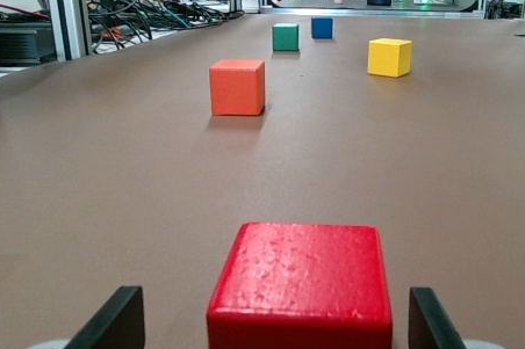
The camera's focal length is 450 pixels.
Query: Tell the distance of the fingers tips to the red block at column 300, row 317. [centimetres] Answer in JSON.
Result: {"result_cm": 4.7}
